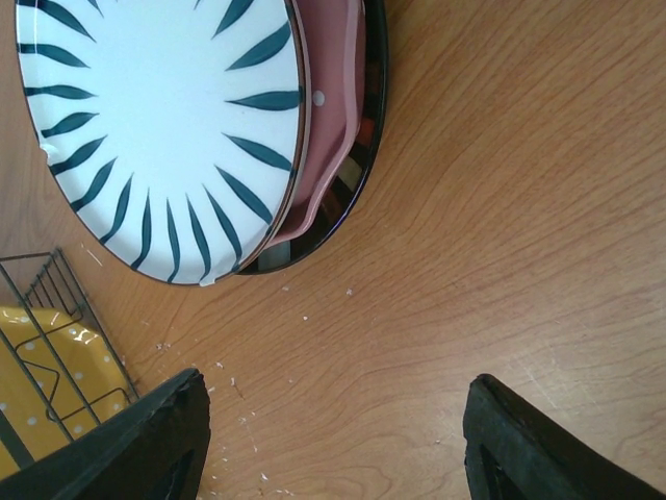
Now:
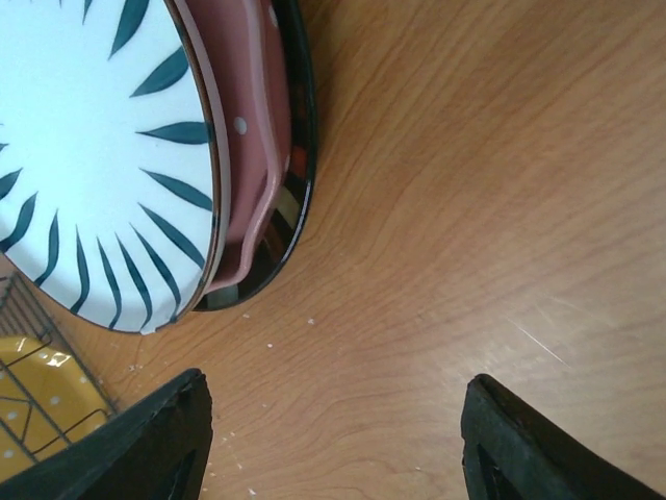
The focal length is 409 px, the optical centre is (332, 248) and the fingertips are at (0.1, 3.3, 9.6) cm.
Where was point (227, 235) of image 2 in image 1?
[294, 196]
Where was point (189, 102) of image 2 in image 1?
[281, 74]
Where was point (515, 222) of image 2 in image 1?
[546, 194]
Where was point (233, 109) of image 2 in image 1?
[315, 84]
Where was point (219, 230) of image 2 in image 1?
[292, 188]
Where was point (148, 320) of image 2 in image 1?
[206, 274]
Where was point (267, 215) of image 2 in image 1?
[332, 179]
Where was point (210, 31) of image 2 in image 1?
[311, 14]
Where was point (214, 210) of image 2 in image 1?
[292, 170]
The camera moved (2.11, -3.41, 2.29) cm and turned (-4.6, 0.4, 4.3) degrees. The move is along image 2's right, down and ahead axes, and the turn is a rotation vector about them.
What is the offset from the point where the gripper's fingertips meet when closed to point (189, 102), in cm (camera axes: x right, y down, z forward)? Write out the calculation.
In image 1: (281, 74)
Lens distortion: small
Without the rotation = (281, 74) rotated by (4.6, -0.4, -4.3) degrees = (261, 38)
Disparity in x = 261 − 189 = 72 px
Pixels from centre = 261 − 332 = -71 px
Depth = (focal length × move right − pixels from centre × move ahead) ÷ disparity = (409 × 2.11 − (-71) × 2.29) ÷ 72 = (862.99 − (-162.59)) ÷ 72 = 1025.58 ÷ 72 = 14.2 cm
Right of the camera = (x − centre x) × depth ÷ focal length = (189 − 332) × 14.2 ÷ 409 = -5.0 cm
Down from the camera = (y − centre y) × depth ÷ focal length = (102 − 248) × 14.2 ÷ 409 = -5.1 cm
Offset = (right, down, depth) − fingertips = (-5.0, -5.1, 14.2) − (0.1, 3.3, 9.6) = (-5.1, -8.4, 4.6) cm
Would closing now pinch that exact spot? no
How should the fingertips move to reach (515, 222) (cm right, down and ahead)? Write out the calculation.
In image 1: (546, 194)
Lens distortion: small
Without the rotation = (546, 194) rotated by (4.6, -0.4, -4.3) degrees = (540, 144)
Disparity in y = 144 − 222 = -78 px
Pixels from centre = 144 − 248 = -104 px
Depth = (focal length × move down − pixels from centre × move ahead) ÷ disparity = (409 × (-3.41) − (-104) × 2.29) ÷ (-78) = (-1394.69 − (-238.16)) ÷ (-78) = -1156.53 ÷ (-78) = 14.8 cm
Right of the camera = (x − centre x) × depth ÷ focal length = (515 − 332) × 14.8 ÷ 409 = 6.6 cm
Down from the camera = (y − centre y) × depth ÷ focal length = (222 − 248) × 14.8 ÷ 409 = -0.9 cm
Offset = (right, down, depth) − fingertips = (6.6, -0.9, 14.8) − (0.1, 3.3, 9.6) = (6.5, -4.2, 5.2) cm
Would closing now pinch that exact spot? no
